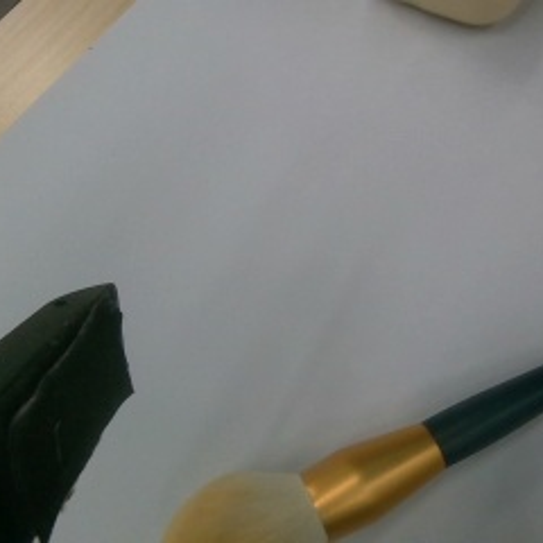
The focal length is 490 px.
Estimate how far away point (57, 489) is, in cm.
7.1
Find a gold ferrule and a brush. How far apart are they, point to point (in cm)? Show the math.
Gold ferrule: at (374, 471), depth ≈ 15.8 cm
Brush: at (311, 505), depth ≈ 15.1 cm
Gap in the image plane ≈ 2.2 cm
Depth gap = 15.8 − 15.1 = 0.7 cm
Distance = √(gap in the image plane² + depth gap²) = √(2.2² + 0.7²) = 2.3 cm
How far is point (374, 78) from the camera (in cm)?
25.1
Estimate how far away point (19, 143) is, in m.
0.26
